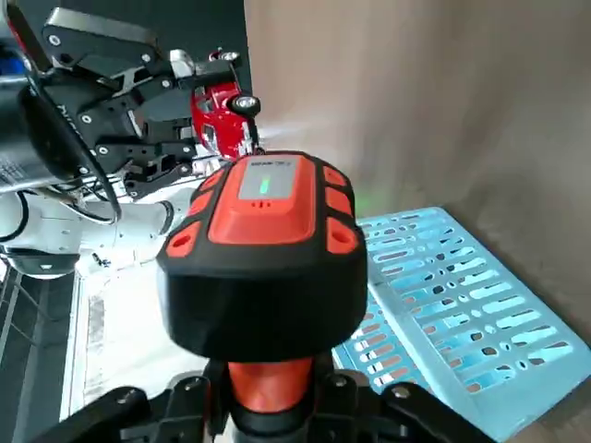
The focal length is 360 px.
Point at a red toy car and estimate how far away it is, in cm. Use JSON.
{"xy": [224, 111], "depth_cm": 28.7}
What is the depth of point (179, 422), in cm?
8.5
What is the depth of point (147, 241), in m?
0.548
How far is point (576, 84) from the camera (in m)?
0.292
